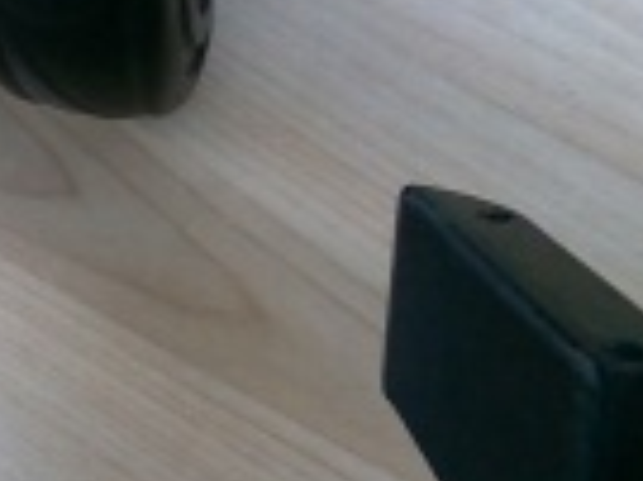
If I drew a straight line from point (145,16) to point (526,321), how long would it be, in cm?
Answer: Approx. 6.6 centimetres
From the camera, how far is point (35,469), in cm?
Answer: Approx. 18.1 centimetres
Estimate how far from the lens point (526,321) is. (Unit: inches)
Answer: Approx. 3.3 inches
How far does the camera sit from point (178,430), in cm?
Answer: Approx. 18.5 centimetres
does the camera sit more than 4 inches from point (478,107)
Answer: Yes
